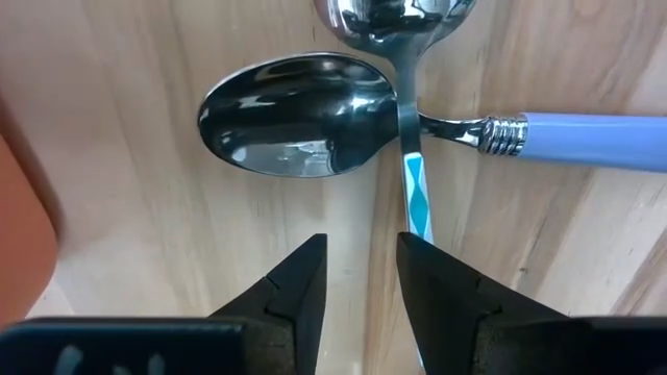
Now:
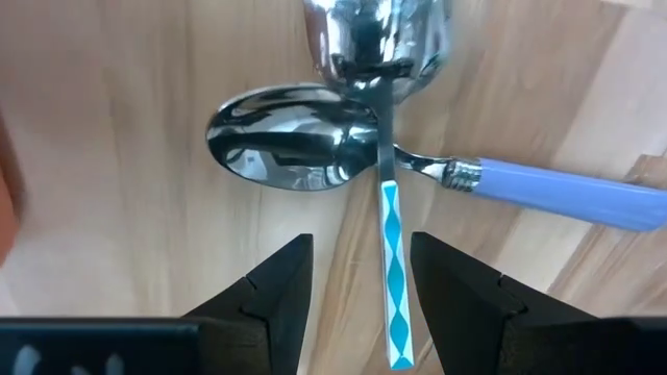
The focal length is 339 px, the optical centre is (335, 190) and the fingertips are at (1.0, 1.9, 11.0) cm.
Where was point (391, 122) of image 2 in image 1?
[413, 82]
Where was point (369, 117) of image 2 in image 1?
[384, 83]
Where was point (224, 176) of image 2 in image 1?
[238, 170]
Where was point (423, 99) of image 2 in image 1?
[451, 48]
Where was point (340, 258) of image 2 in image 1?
[378, 249]
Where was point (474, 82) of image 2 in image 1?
[514, 18]
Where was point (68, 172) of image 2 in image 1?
[91, 184]
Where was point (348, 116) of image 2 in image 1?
[359, 84]
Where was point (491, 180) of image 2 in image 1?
[539, 138]
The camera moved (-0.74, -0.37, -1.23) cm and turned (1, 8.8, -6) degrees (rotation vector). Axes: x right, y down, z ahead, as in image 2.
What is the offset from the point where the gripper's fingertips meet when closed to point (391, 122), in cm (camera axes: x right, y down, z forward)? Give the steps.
In image 1: (413, 82)
Lens distortion: small
With the camera's turn undone = (413, 82) rotated by (-1, -8.8, 6) degrees = (370, 97)
Disparity in y = 97 - 122 = -25 px
Pixels from centre = 97 - 190 = -93 px
Depth = (focal length · move down - pixels from centre · move ahead) / disparity = (339 · (-0.37) - (-93) · (-1.23)) / (-25) = (-125.43 - 114.39) / (-25) = -239.82 / (-25) = 9.6 cm
Right of the camera = (x - centre x) · depth / focal length = (391 - 335) · 9.6 / 339 = 1.6 cm
Down from the camera = (y - centre y) · depth / focal length = (122 - 190) · 9.6 / 339 = -1.9 cm
From the fingertips = (right, down, depth) - fingertips = (1.6, -1.9, 9.6) - (1.0, 1.9, 11.0) = (0.6, -3.8, -1.4) cm
If I closed now, would that point be between the fingertips? no
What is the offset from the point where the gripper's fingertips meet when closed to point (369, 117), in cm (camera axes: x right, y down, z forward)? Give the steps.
In image 1: (384, 83)
Lens distortion: small
With the camera's turn undone = (384, 83) rotated by (-1, -8.8, 6) degrees = (342, 94)
Disparity in x = 342 - 369 = -27 px
Pixels from centre = 342 - 335 = 7 px
Depth = (focal length · move right - pixels from centre · move ahead) / disparity = (339 · (-0.74) - 7 · (-1.23)) / (-27) = (-250.86 - (-8.61)) / (-27) = -242.25 / (-27) = 9.0 cm
Right of the camera = (x - centre x) · depth / focal length = (369 - 335) · 9.0 / 339 = 0.9 cm
Down from the camera = (y - centre y) · depth / focal length = (117 - 190) · 9.0 / 339 = -1.9 cm
From the fingertips = (right, down, depth) - fingertips = (0.9, -1.9, 9.0) - (1.0, 1.9, 11.0) = (-0.1, -3.8, -2.0) cm
If I closed now, would that point be between the fingertips? no
